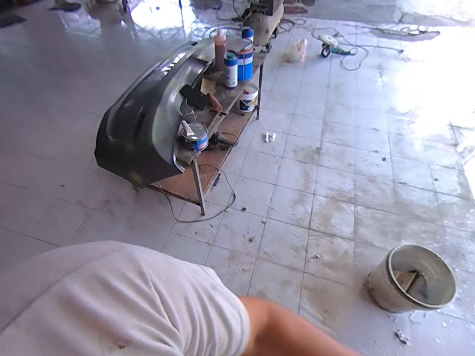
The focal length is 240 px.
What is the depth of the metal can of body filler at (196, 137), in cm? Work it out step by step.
Opposite edges: (194, 122), (194, 151)
True size ~ 15.2 cm
Apparent size = 151 - 122 = 29 px
Depth = focal length * true size / apparent size = 240 * 15.2 / 29 = 125.8 cm
